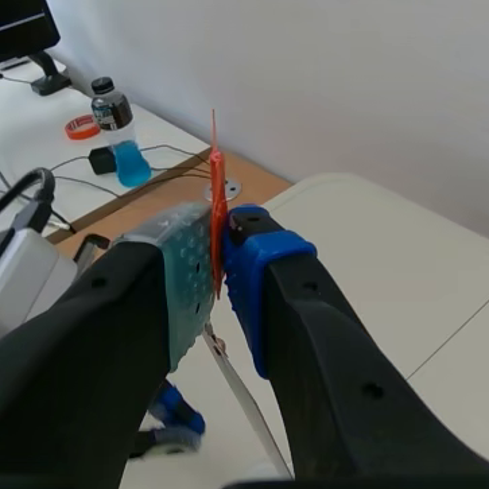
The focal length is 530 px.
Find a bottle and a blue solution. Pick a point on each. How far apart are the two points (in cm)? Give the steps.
Bottle: pixel (112, 113), depth ≈ 98.3 cm
Blue solution: pixel (134, 169), depth ≈ 107.8 cm
Difference in the image plane ≈ 9.7 cm
Depth difference = 107.8 − 98.3 = 9.5 cm
Distance = √(difference in the image plane² + depth difference²) = √(9.7² + 9.5²) = 13.6 cm
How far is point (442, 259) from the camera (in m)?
0.514
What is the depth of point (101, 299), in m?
0.084
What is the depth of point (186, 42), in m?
1.060
